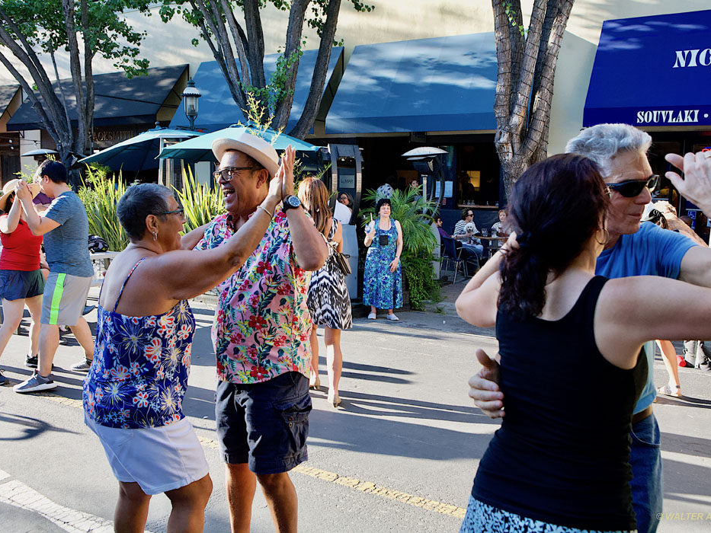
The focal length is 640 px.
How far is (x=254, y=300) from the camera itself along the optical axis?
2800 mm

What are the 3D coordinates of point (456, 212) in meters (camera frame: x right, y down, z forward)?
(2.70, -1.43, 16.95)

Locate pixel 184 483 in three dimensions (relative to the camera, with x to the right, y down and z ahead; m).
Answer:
(-0.68, 0.87, 2.55)

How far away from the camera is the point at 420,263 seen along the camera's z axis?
33.1 ft

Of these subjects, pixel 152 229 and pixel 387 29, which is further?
pixel 387 29

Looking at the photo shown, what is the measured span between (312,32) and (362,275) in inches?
397

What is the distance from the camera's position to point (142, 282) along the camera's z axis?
2492 mm

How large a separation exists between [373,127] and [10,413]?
452 inches

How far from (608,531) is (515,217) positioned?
818mm

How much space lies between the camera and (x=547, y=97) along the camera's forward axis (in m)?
10.8

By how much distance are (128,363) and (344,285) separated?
11.7 feet

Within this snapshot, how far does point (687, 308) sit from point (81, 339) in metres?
5.77

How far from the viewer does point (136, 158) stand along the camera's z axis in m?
16.2

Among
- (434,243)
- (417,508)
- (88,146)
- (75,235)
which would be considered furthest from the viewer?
(88,146)

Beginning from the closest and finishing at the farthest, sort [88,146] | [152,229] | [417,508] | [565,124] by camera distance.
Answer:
1. [152,229]
2. [417,508]
3. [565,124]
4. [88,146]

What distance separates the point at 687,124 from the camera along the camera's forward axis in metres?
11.6

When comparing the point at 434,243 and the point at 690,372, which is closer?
the point at 690,372

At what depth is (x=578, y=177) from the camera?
1.64 meters

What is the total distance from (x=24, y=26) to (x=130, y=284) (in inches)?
637

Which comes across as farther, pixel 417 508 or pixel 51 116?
pixel 51 116

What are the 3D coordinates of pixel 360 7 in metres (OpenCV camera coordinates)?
(0.12, -6.49, 15.98)

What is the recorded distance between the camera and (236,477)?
2.89 metres

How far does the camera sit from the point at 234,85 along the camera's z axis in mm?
13982
